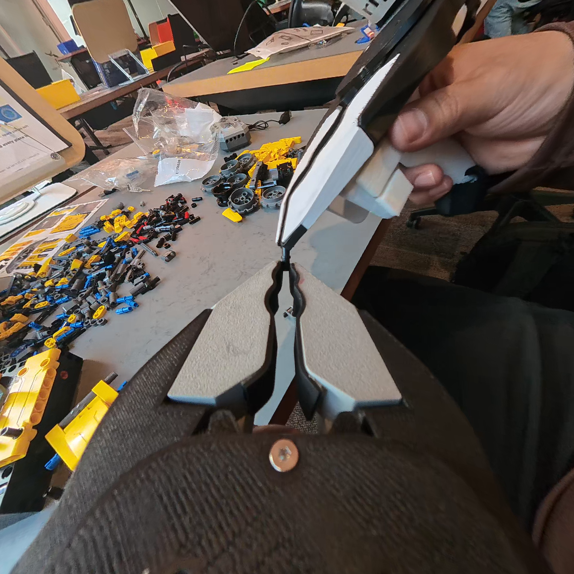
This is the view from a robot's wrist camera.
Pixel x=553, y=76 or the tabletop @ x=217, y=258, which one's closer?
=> Pixel x=553, y=76
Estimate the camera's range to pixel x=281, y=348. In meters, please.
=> 0.180 meters
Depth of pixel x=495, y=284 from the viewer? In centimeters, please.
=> 55.0 centimeters
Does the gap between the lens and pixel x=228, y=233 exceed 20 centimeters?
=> Yes
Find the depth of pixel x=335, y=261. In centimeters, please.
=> 22.4 centimeters
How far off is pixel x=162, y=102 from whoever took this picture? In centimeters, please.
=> 43.2 centimeters
